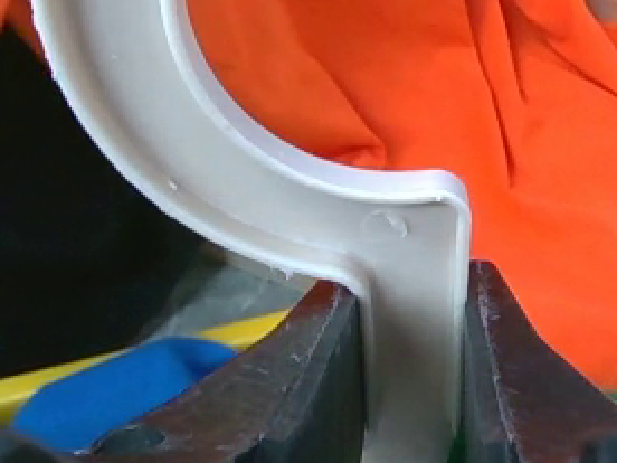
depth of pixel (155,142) 4.3 in
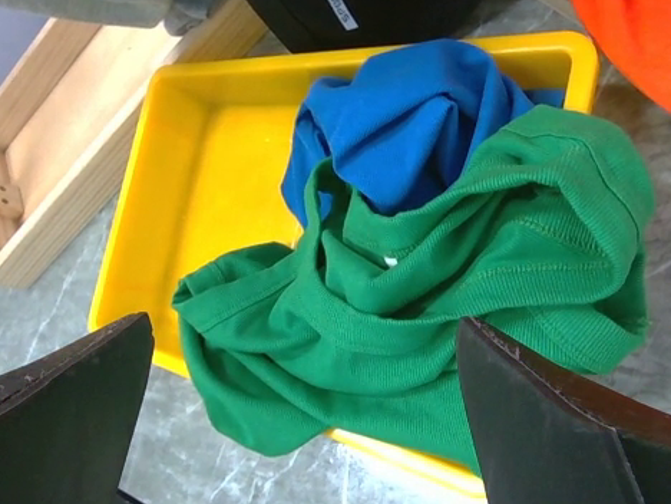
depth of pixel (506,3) 15.4 in
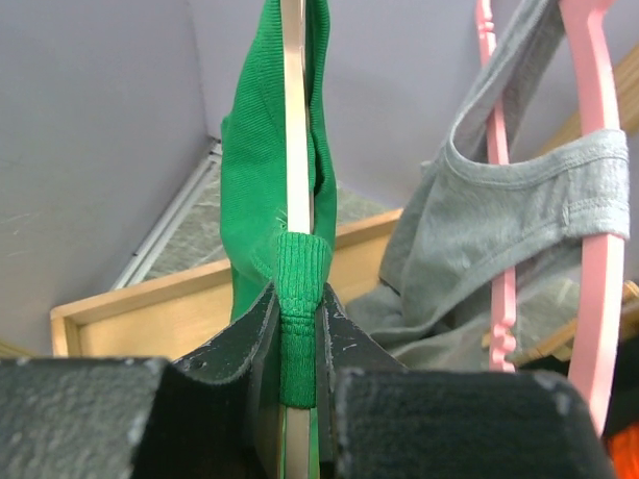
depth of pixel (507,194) 9.2 in
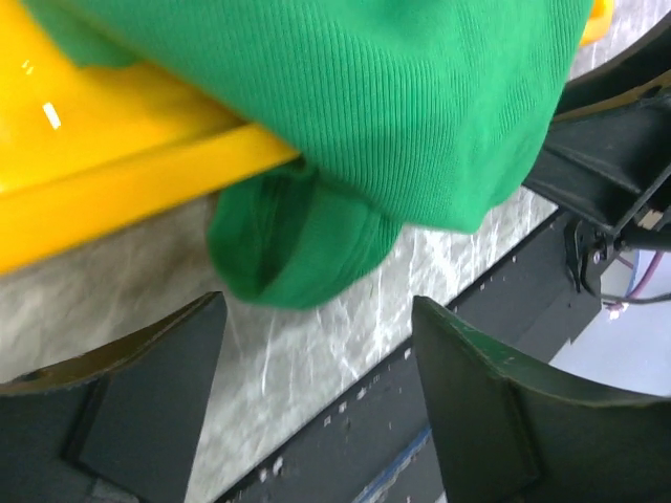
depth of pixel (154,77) 5.7 in
